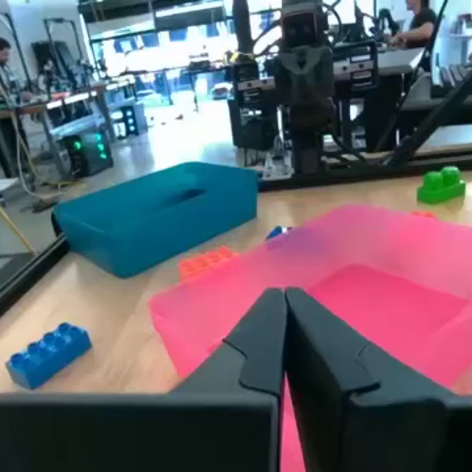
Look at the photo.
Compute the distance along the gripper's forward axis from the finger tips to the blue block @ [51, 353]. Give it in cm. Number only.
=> 21.2
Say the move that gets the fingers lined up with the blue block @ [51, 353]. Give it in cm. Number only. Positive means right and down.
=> -17.6, 16.1
